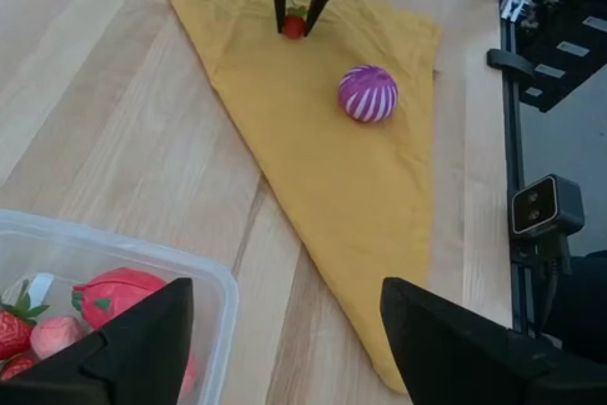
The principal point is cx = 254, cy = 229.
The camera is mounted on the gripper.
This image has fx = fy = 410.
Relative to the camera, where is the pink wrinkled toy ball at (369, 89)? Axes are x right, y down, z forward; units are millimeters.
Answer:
(103, -124, 360)
